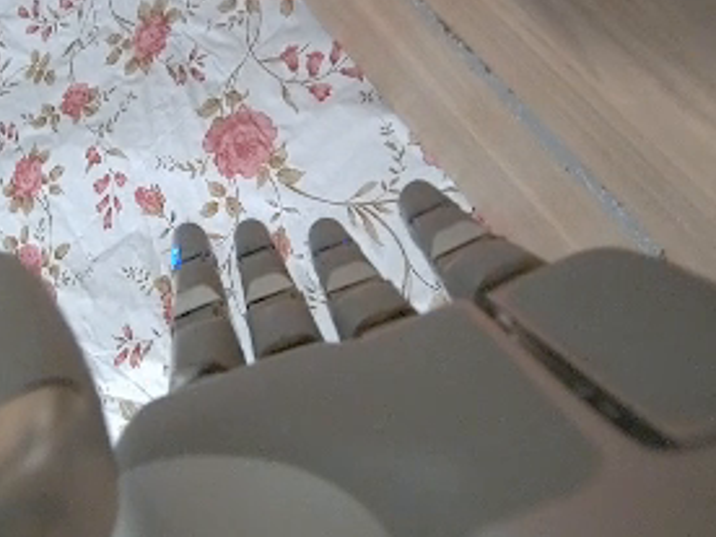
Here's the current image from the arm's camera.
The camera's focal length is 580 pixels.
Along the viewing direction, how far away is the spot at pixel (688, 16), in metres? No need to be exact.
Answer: 0.18 m
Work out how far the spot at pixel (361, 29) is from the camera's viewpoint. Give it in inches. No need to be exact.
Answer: 19 in
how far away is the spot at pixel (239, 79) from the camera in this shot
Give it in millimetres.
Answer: 644 mm
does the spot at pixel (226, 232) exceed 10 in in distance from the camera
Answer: Yes
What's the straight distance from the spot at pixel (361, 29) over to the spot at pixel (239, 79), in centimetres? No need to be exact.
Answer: 21 cm
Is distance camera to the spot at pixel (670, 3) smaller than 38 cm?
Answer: Yes
